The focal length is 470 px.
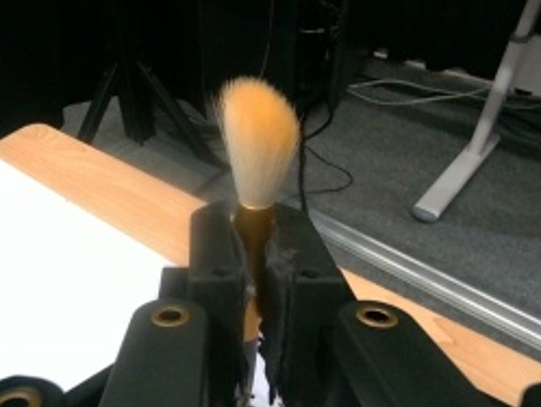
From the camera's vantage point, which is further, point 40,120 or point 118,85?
point 118,85

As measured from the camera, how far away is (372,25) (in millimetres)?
2020

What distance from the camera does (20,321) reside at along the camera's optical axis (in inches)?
13.97

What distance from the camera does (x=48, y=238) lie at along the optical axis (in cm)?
42.5

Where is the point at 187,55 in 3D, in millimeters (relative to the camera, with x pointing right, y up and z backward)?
(-254, 449, -1429)

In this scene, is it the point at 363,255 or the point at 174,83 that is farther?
the point at 174,83

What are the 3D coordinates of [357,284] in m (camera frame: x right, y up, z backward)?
(0.074, -0.071, -0.428)

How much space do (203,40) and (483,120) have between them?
0.860 meters

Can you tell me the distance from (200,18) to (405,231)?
0.820 meters

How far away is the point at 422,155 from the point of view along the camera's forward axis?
5.325ft

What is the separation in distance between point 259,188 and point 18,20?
1.386 m

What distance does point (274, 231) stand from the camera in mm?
94

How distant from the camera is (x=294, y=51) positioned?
4.866 ft

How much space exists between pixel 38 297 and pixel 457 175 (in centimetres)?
135.3

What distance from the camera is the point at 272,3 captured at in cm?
138.0

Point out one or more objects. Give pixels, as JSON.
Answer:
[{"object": "brush", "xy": [259, 142]}]

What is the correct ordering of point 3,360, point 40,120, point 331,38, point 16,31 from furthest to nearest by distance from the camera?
point 331,38 → point 40,120 → point 16,31 → point 3,360

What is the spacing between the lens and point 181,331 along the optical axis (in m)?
0.065
